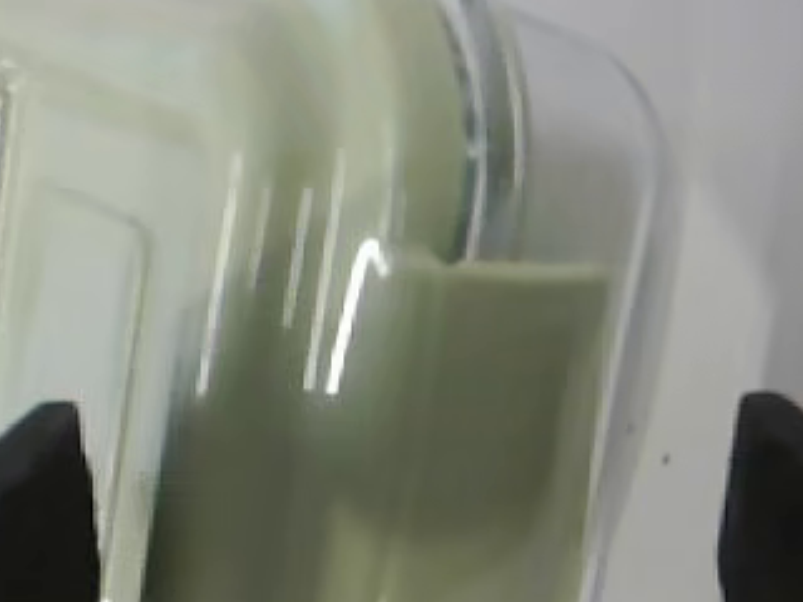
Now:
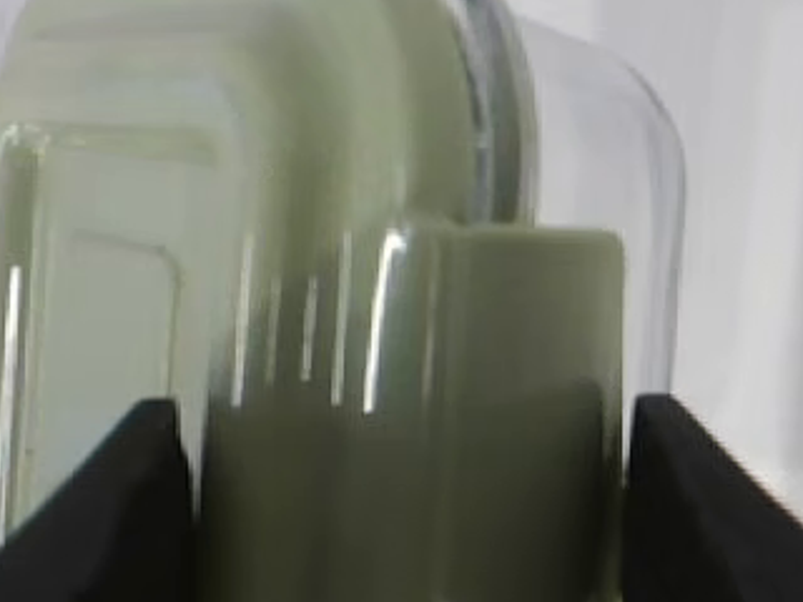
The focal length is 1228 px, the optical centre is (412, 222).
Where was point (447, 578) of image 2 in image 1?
moved
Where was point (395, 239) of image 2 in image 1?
moved
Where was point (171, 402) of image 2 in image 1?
moved
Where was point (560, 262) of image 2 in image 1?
moved
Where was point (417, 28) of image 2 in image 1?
moved
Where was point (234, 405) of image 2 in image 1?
moved
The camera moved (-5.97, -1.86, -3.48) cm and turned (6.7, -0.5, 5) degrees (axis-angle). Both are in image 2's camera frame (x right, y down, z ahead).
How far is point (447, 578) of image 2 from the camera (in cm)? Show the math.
Match in image 1: it moved, so can't triangulate
Depth by eye: about 9.5 cm
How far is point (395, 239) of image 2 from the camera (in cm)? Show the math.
Match in image 1: it moved, so can't triangulate
Depth by eye: about 9.6 cm
